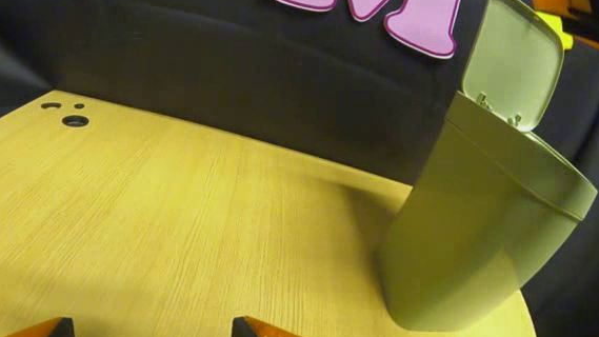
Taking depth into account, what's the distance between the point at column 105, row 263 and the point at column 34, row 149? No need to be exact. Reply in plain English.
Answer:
Somewhere around 12 inches.
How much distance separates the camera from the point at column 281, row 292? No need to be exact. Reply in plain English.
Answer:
Its depth is about 15 inches.
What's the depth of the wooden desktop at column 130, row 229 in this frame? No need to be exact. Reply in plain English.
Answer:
14 inches, roughly.
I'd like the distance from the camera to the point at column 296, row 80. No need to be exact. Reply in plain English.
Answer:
About 24 inches from the camera.
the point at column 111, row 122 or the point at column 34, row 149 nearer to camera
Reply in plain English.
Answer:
The point at column 34, row 149 sits closer.
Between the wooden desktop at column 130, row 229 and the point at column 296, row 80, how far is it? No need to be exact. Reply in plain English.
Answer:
Straight line: 16 inches.
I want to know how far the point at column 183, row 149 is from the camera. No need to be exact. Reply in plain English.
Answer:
Its depth is about 23 inches.
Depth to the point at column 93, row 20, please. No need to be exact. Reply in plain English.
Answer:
Approximately 19 inches.
